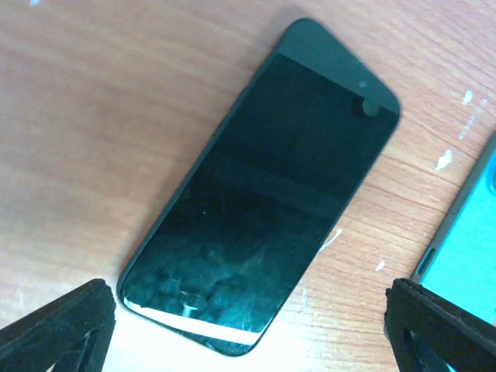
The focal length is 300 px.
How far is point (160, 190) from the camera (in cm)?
12.9
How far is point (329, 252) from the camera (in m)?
0.157
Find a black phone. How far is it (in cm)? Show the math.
Position in the image: (263, 201)
Edges: (175, 330), (355, 57)
Size in pixels = sqrt((355 - 175)^2 + (330 - 57)^2) = 327 px
Actual size ≈ 15.0 cm
Depth = focal length * actual size / size in pixels = 300 * 15.0 / 327 = 13.8 cm
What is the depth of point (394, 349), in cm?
8.9
